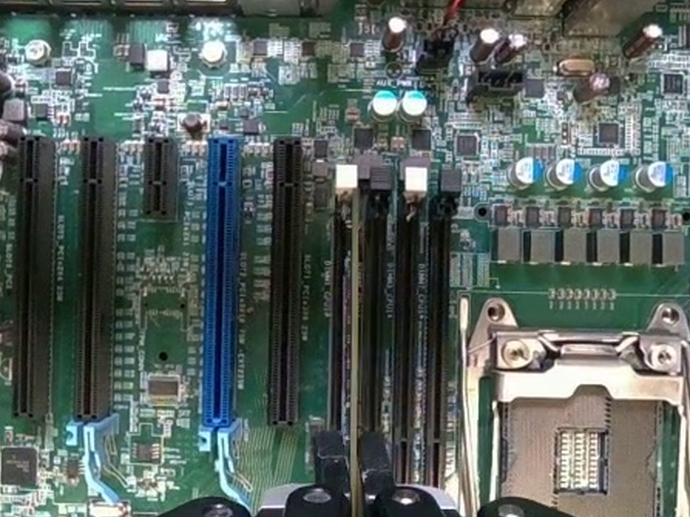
The distance separating the ram at (355, 349) and the green motherboard at (162, 87) is roughly 11 cm.
The actual distance between the spot at (155, 5) and the processor socket at (579, 426) is close to 19 cm.
In this image, the depth of the green motherboard at (162, 87) is roughly 20 cm.
The distance between the lens and the processor socket at (579, 426) is 20 cm.
The ram at (355, 349) has a depth from the camera of 19 cm.
The camera sees the spot at (636, 263) at a depth of 20 cm.
The spot at (115, 250) sits 19 cm from the camera.
